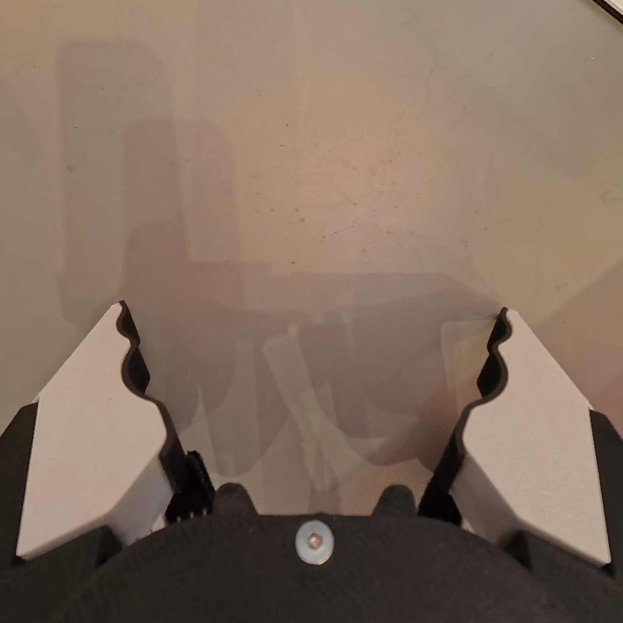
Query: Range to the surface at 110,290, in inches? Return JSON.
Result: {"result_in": 5.6}
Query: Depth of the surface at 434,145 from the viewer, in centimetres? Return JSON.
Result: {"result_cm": 15.7}
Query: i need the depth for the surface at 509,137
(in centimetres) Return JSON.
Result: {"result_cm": 15.7}
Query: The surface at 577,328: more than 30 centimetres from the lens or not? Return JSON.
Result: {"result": false}
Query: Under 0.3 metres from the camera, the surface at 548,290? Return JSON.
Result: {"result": true}
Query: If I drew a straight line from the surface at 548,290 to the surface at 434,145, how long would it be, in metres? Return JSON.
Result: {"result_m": 0.086}
